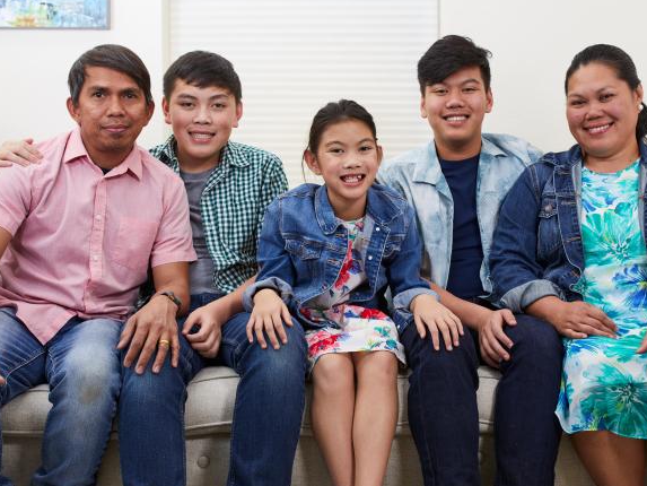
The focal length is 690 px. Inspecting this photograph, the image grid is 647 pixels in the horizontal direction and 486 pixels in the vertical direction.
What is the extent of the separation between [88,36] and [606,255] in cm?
188

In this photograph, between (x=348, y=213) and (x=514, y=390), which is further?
(x=348, y=213)

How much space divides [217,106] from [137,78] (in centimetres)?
22

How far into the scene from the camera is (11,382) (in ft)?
4.44

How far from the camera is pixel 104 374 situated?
130 centimetres

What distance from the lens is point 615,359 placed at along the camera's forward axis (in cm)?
132

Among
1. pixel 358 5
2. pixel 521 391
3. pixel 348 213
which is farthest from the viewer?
pixel 358 5

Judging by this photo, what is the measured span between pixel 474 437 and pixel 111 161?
1.00 meters

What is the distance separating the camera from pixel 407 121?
2574 millimetres

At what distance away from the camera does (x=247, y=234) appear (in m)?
1.71

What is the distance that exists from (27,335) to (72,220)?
0.26m

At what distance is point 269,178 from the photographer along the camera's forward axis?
1.75m

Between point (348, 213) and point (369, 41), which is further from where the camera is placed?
point (369, 41)

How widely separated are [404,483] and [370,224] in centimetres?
56

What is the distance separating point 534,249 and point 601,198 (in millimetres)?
189

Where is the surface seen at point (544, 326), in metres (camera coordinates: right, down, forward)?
(0.46, 0.17, 1.42)

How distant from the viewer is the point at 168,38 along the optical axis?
2.56 m

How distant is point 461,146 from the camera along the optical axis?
1794 mm

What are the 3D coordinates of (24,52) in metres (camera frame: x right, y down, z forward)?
(-1.05, -0.67, 2.46)

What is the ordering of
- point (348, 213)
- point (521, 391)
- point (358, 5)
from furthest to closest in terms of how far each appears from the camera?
1. point (358, 5)
2. point (348, 213)
3. point (521, 391)

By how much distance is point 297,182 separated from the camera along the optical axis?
257 centimetres

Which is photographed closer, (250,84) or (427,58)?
(427,58)

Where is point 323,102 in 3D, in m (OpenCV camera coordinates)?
(0.00, -0.52, 2.58)
